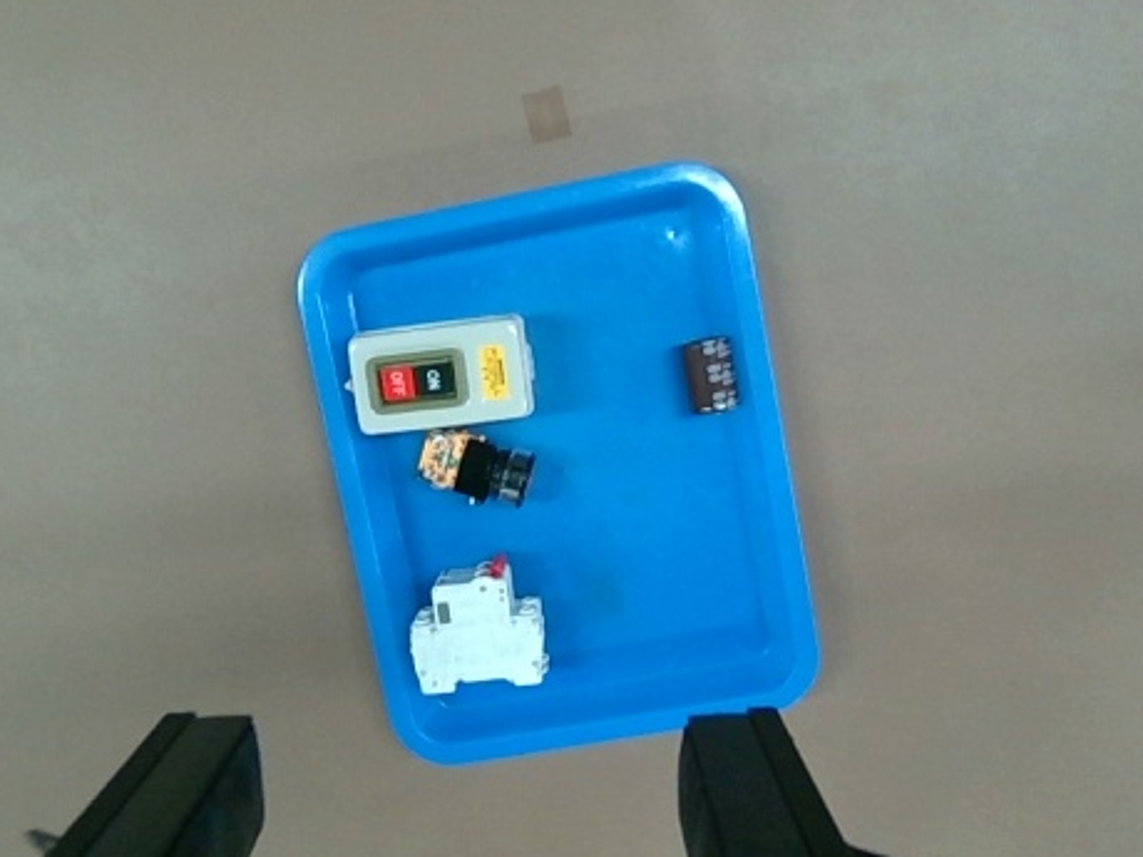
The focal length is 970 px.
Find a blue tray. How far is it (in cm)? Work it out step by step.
Location: (654, 540)
Endpoints: (508, 196), (617, 737)
Size in the image = √((617 − 508)² + (737 − 196)²) = 552 px
Real size ≈ 33.0 cm
Depth = focal length × real size / size in the image = 970 × 33.0 / 552 = 58.0 cm
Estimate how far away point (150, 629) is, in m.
0.624
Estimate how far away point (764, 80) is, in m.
0.562
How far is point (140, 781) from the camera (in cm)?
14.0
